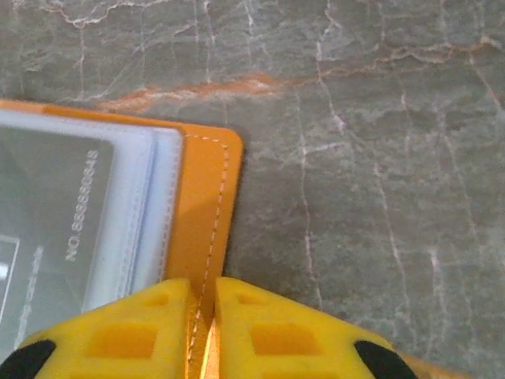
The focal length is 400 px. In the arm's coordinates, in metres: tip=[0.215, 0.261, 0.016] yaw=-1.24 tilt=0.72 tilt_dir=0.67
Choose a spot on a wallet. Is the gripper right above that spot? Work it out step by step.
Wallet: pixel (45, 212)
Going straight down, the gripper lands at: (205, 298)
Offset right in the picture: about -0.039 m
Offset up in the picture: about 0.020 m
Picture right, in the arm's axes = (cos(yaw), sin(yaw)) = (cos(-1.24), sin(-1.24)) = (0.325, -0.946)
Picture up, in the arm's axes = (-sin(yaw), cos(yaw)) = (0.946, 0.325)
Move = offset right * picture right + offset up * picture up = -0.039 * (0.325, -0.946) + 0.020 * (0.946, 0.325) = (0.006, 0.043) m
New position = tip + move = (0.215, 0.261) + (0.006, 0.043) = (0.221, 0.304) m
Distance to move = sqrt(0.006^2 + 0.043^2) = 0.043 m
Lined up (within 0.02 m)? 0.043 >= 0.02, so no
